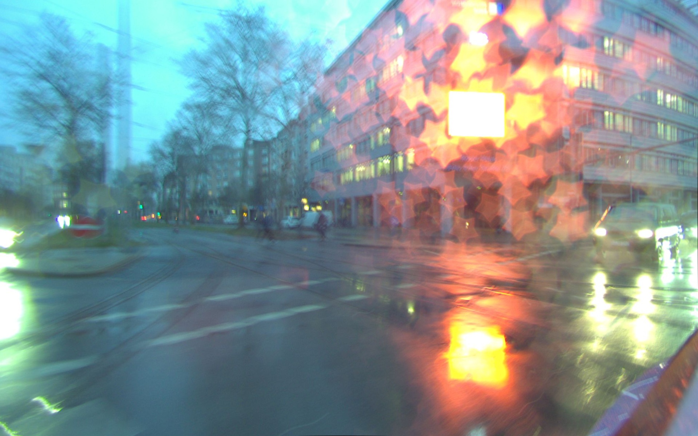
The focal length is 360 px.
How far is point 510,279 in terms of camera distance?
28.1ft

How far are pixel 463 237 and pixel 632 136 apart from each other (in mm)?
21097

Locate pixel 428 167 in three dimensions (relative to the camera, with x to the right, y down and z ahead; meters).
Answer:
(7.36, -3.91, 31.80)

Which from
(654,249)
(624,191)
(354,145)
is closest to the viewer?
(654,249)

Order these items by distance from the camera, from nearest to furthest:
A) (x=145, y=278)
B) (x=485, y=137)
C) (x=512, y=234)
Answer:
(x=145, y=278)
(x=512, y=234)
(x=485, y=137)

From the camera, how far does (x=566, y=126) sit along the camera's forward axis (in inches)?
1190

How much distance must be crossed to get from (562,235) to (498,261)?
727 inches

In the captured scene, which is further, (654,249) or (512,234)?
(512,234)

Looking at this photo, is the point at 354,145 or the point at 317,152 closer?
the point at 354,145

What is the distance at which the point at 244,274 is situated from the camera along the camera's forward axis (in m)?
9.18

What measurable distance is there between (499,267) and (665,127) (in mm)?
39519

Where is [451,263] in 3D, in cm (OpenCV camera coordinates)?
(332, 147, 1116)

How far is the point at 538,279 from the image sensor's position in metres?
8.46

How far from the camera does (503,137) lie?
29078mm

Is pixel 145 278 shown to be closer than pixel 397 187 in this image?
Yes

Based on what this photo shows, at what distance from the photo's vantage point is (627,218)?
40.8ft

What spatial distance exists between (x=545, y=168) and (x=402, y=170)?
12.6 meters

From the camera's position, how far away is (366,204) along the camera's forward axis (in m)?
53.6

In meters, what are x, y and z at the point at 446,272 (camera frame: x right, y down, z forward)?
(2.68, 1.47, 9.43)

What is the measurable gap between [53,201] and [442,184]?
85.8 feet

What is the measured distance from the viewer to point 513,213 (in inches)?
1231

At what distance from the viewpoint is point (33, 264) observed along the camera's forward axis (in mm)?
10345

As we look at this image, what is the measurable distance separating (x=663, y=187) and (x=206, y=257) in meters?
46.2
